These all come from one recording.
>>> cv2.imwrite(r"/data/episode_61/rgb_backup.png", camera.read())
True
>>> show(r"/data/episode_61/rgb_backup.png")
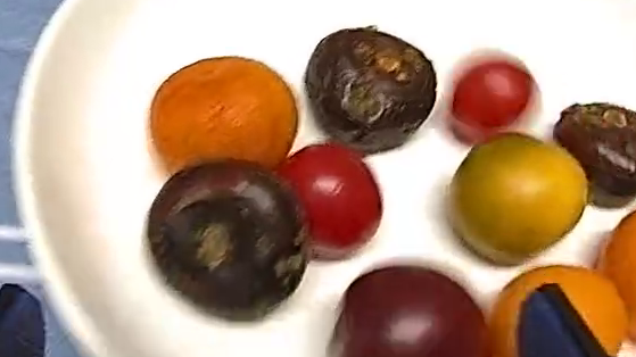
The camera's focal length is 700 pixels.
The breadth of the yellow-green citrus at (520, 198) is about 4.0 cm.
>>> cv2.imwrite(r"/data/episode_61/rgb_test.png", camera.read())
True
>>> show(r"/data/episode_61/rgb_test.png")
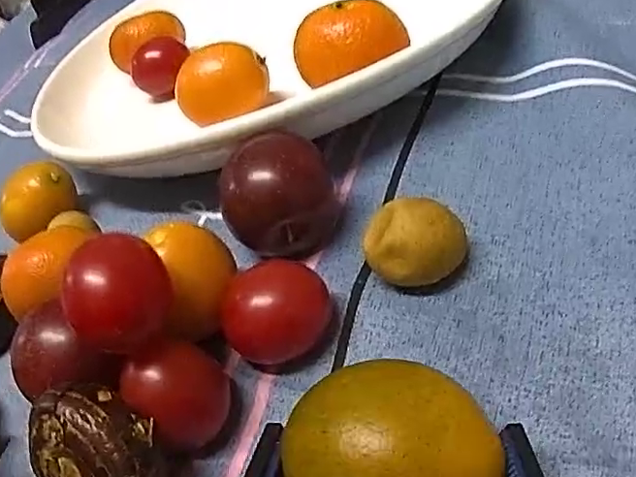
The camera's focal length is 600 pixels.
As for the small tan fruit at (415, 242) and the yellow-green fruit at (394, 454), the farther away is the small tan fruit.
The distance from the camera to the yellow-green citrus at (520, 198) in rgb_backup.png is 18.8 cm.
